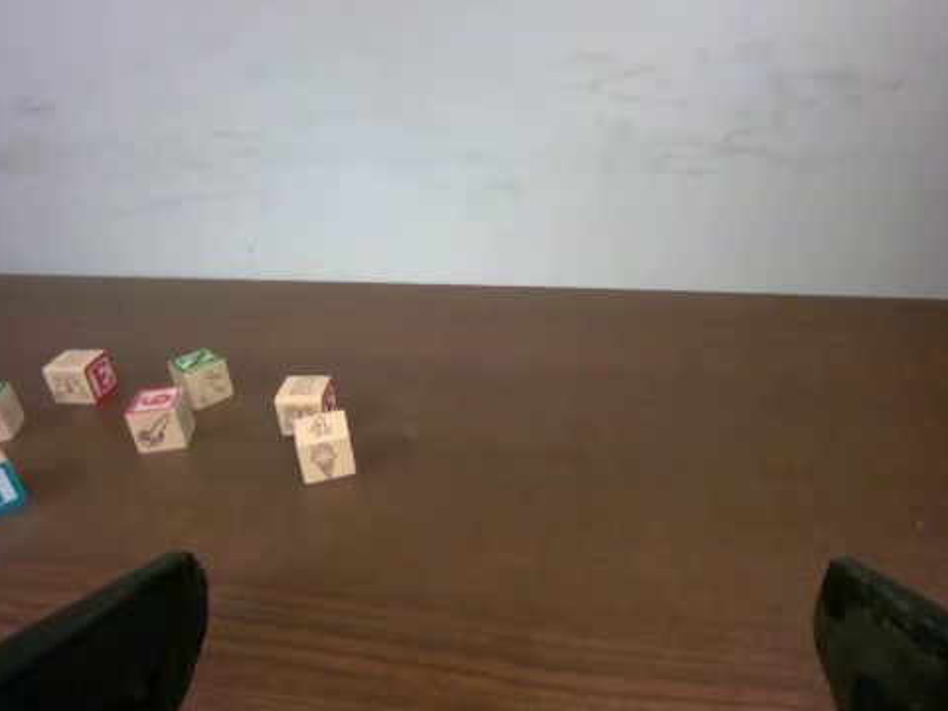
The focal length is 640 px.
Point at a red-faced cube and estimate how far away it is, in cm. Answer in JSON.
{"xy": [160, 413], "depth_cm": 40.4}
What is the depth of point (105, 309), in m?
0.615
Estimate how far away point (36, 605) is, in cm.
30.6
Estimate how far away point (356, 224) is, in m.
0.631
